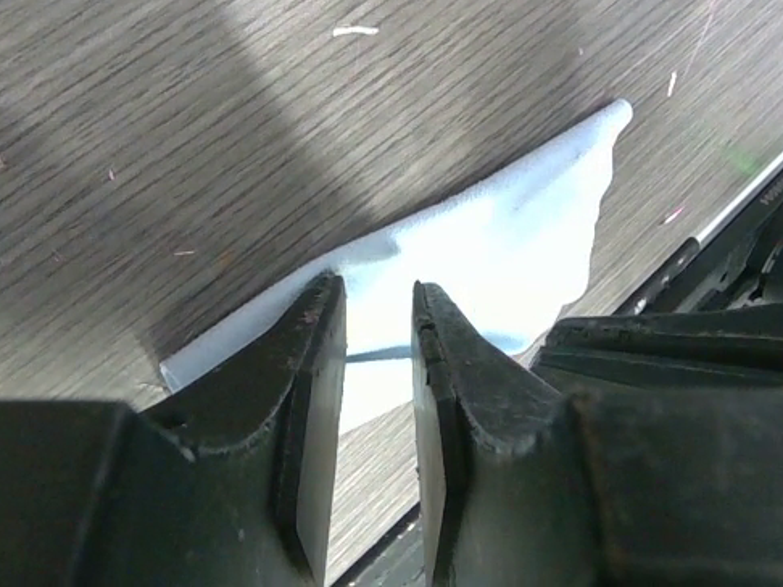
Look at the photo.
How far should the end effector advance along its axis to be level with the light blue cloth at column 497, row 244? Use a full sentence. To be level with the light blue cloth, the gripper must still advance 1.1 in.
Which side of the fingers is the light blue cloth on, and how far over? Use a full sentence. Measured sideways from the fingers, the position of the light blue cloth is 1.3 in to the right.
